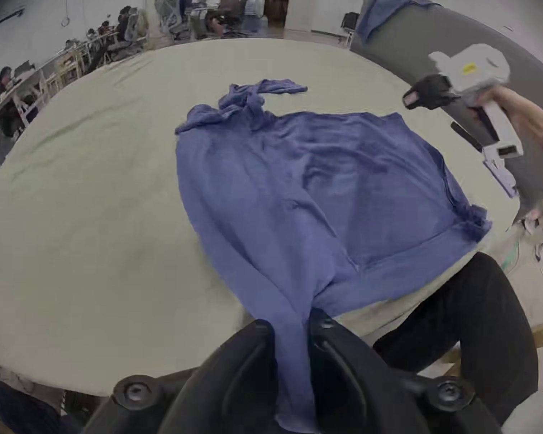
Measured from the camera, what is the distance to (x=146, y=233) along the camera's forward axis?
223mm

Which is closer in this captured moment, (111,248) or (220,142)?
(111,248)

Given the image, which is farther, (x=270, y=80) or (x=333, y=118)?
(x=270, y=80)

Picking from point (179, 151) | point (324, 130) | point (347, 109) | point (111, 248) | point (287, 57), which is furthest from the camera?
point (287, 57)

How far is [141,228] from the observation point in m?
0.23

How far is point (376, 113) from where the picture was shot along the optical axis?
0.44m

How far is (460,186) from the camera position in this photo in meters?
0.32

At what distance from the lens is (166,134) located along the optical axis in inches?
12.85

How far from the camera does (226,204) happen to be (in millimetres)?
227

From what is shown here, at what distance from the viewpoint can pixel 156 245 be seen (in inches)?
8.51

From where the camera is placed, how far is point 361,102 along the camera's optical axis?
0.46 metres

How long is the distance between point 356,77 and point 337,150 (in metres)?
0.55

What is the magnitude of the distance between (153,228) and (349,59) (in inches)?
44.86

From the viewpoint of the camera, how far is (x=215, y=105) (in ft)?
1.26

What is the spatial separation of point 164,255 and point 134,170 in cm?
16.3

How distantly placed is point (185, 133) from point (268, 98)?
211 millimetres

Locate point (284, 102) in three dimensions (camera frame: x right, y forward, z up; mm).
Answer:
(25, 409, 256)

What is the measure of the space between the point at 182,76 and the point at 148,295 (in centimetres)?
61.4

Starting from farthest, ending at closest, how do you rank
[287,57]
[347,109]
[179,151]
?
1. [287,57]
2. [347,109]
3. [179,151]

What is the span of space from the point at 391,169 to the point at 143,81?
29.68 inches

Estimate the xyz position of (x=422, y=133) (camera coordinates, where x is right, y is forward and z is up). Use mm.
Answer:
(406, 424, 234)

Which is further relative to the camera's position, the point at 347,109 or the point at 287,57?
the point at 287,57

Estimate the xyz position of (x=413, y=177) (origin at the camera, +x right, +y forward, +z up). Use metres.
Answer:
(0.260, 0.310, 0.076)
